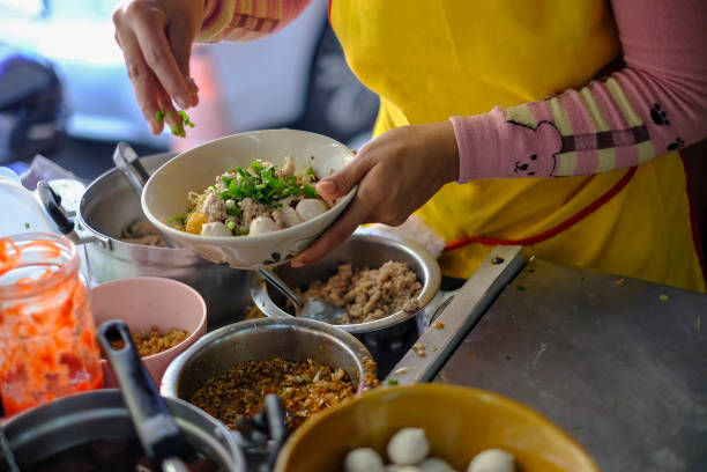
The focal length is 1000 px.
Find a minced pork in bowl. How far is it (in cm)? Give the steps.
Pixel: (364, 256)
Edges: (251, 277), (431, 297)
Size in pixels = sqrt((431 - 251)^2 + (297 - 277)^2) = 181 px
True size ≈ 16.3 cm
Depth = focal length * true size / size in pixels = 1000 * 16.3 / 181 = 90.1 cm
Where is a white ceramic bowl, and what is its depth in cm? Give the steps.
Pixel: (244, 155)
Edges: (144, 213), (352, 157)
Size in pixels = sqrt((352 - 144)^2 + (213 - 157)^2) = 215 px
True size ≈ 18.2 cm
Depth = focal length * true size / size in pixels = 1000 * 18.2 / 215 = 84.7 cm
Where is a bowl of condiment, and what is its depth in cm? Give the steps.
Pixel: (272, 369)
Edges: (163, 376), (373, 362)
Size in pixels = sqrt((373 - 163)^2 + (376 - 362)^2) = 210 px
True size ≈ 16.5 cm
Depth = focal length * true size / size in pixels = 1000 * 16.5 / 210 = 78.6 cm
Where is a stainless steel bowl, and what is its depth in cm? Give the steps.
Pixel: (266, 349)
Edges: (171, 363), (363, 345)
Size in pixels = sqrt((363 - 171)^2 + (363 - 345)^2) = 193 px
True size ≈ 15.1 cm
Depth = focal length * true size / size in pixels = 1000 * 15.1 / 193 = 78.2 cm
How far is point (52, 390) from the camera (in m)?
0.68
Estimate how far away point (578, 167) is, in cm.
82.3
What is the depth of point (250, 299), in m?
0.89
